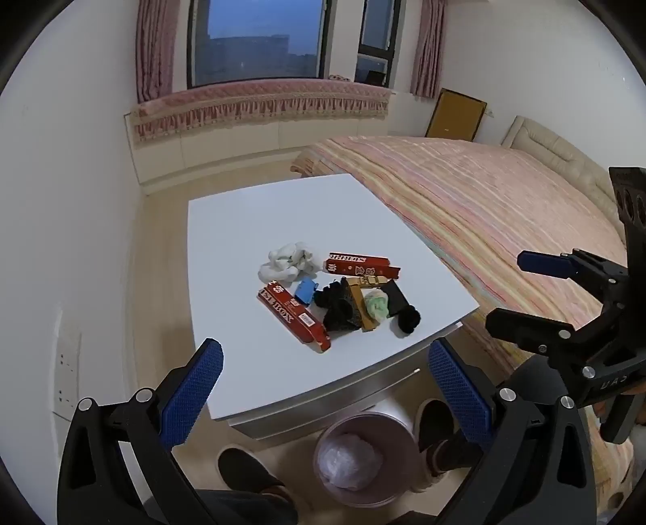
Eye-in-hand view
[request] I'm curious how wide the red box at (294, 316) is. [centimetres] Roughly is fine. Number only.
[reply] 3
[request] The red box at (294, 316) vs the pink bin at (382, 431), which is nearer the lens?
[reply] red box
